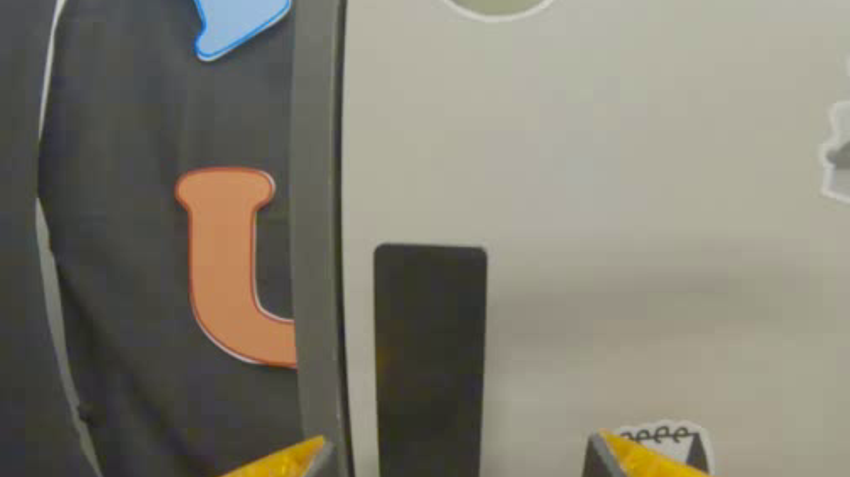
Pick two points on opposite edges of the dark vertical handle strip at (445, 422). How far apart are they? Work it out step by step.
Real size ≈ 3.6 cm
Edge pixels: (377, 422), (482, 422)
Size in the image = 482 − 377 = 105 px
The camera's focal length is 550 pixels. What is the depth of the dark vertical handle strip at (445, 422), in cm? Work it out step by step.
Depth = focal length × real size ÷ size in the image = 550 × 3.6 ÷ 105 = 18.9 cm
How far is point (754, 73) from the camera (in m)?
0.159
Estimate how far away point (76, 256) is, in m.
0.764
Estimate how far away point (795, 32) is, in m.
0.154
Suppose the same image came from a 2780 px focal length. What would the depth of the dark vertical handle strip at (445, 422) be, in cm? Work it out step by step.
Depth = focal length × real size ÷ size in the image = 2780 × 3.6 ÷ 105 = 95.3 cm
